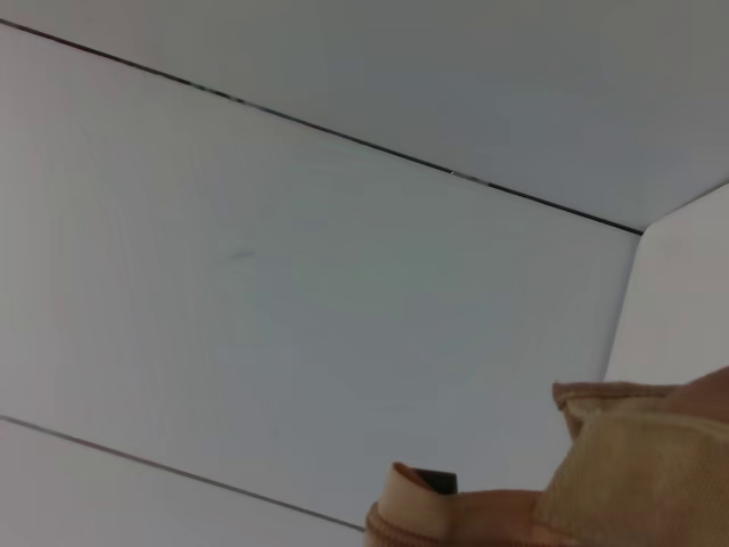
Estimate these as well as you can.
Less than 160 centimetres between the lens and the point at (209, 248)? Yes
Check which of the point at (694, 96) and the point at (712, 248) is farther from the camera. The point at (712, 248)
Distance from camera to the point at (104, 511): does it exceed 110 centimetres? No
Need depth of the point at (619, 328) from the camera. Roughly 77.0 centimetres
